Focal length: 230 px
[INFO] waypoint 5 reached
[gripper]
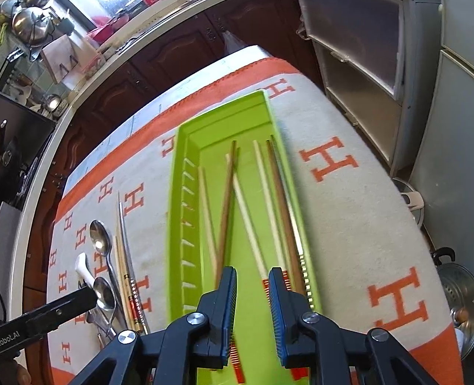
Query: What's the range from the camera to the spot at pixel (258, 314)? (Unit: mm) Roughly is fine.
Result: 168
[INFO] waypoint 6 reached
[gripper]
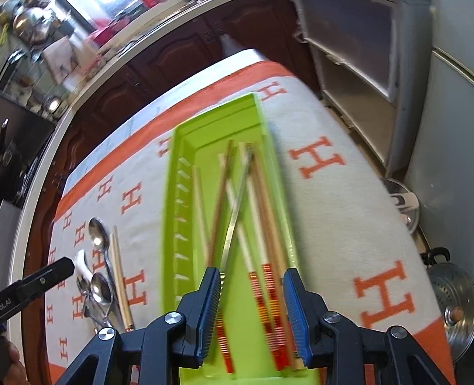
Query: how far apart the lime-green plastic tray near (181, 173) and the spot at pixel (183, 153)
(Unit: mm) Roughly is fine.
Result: 31
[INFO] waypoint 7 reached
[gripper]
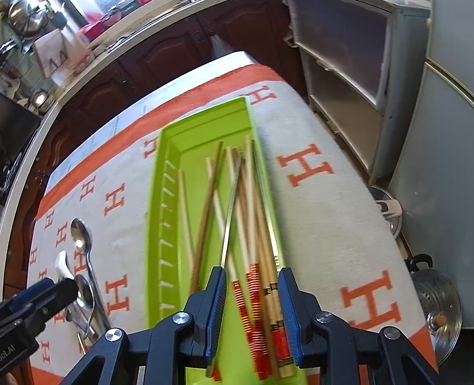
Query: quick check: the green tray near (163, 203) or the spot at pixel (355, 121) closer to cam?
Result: green tray near (163, 203)
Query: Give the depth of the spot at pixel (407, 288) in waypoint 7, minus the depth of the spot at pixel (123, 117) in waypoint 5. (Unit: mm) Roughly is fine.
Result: -842
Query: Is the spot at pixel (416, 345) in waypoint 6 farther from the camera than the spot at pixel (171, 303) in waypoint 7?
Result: Nope
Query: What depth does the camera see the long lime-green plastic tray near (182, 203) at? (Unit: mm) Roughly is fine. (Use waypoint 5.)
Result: 228
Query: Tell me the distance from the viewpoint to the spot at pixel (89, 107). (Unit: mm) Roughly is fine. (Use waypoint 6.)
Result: 874
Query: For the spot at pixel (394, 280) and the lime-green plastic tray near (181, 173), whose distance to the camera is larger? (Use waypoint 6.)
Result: lime-green plastic tray near (181, 173)
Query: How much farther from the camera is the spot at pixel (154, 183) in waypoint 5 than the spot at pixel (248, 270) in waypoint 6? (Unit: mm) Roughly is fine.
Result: 124
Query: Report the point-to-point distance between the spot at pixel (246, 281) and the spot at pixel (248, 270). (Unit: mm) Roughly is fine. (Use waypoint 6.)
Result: 10
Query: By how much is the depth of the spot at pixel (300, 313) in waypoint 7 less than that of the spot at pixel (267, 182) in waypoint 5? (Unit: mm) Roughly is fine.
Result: 152
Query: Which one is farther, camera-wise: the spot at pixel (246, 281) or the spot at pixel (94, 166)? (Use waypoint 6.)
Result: spot at pixel (94, 166)
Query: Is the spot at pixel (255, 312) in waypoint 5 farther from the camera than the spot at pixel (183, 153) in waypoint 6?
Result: Nope
